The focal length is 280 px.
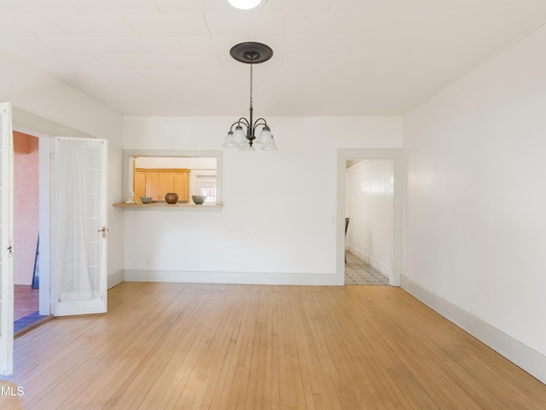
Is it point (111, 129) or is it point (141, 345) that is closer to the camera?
point (141, 345)

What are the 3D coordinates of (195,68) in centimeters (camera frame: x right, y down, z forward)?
(-82, -143, 286)

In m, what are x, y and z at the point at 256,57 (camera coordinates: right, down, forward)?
(-0.16, -1.38, 2.57)

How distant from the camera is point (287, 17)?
208cm

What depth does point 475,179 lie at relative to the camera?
9.54 ft

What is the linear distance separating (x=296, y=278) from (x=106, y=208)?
294cm

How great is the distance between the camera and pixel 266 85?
3.28 m

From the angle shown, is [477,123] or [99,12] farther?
[477,123]

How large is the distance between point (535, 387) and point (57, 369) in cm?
369

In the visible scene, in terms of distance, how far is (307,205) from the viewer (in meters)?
4.50

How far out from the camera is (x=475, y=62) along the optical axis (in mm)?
2798

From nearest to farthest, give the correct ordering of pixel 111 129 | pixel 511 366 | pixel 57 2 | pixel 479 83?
pixel 57 2 → pixel 511 366 → pixel 479 83 → pixel 111 129

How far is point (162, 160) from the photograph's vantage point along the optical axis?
7.22m

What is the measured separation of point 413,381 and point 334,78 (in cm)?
294

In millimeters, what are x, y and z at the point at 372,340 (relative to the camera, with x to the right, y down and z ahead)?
(978, 1334, 2759)

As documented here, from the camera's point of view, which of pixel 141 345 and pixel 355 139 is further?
pixel 355 139

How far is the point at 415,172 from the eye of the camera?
411 centimetres

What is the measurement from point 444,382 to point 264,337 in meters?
1.52

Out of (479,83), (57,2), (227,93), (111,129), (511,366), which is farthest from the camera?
(111,129)

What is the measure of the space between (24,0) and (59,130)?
1.55 m

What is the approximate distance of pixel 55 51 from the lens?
8.27ft

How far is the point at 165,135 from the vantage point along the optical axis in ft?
14.8

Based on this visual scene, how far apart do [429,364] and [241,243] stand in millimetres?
2912
